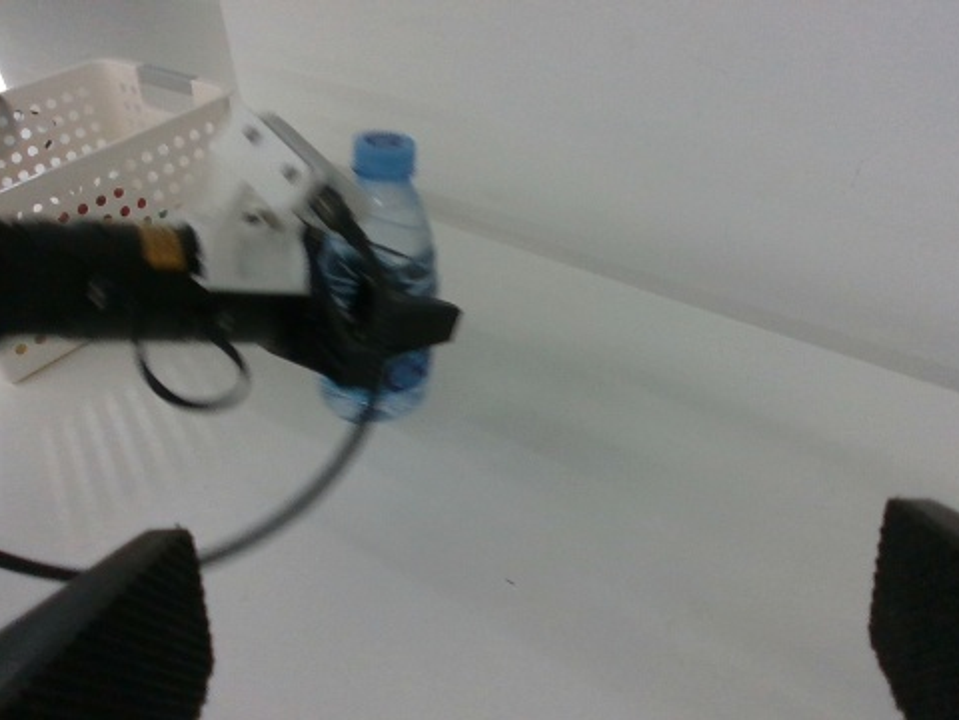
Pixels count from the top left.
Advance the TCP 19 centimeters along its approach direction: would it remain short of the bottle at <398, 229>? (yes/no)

Yes

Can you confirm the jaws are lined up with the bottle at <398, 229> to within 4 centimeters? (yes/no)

No

